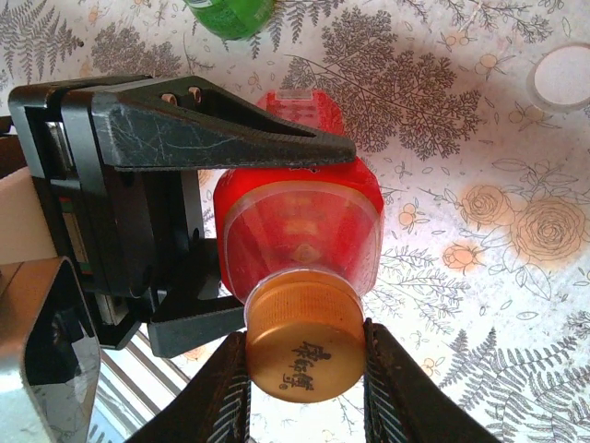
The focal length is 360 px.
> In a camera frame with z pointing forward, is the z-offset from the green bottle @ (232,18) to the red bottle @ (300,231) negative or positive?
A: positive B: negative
B
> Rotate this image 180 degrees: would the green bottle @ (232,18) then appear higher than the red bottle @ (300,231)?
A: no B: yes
A
